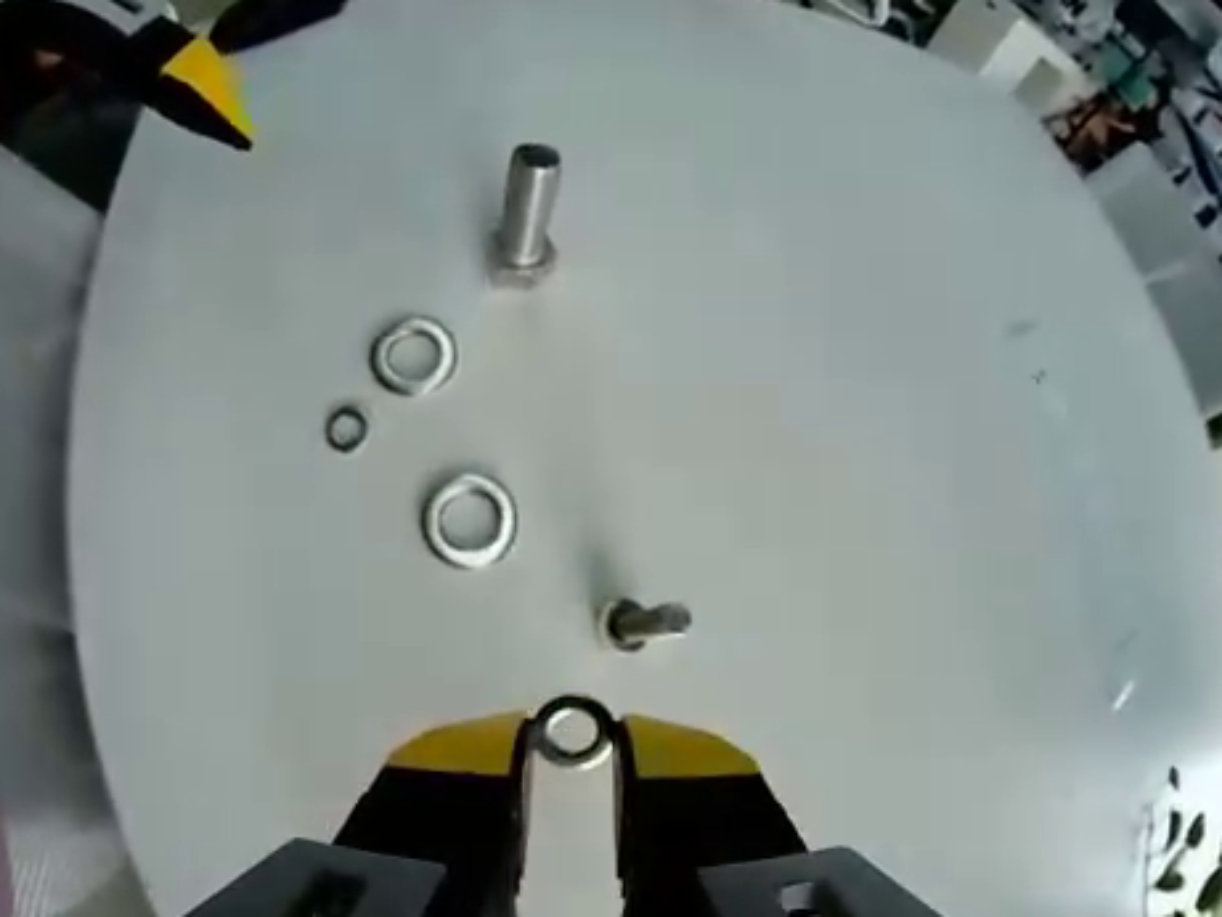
farther target (the large bolt near (523,253), the small bolt near (629,624)): the large bolt
the small washer near (417,329) physical width: 34 millimeters
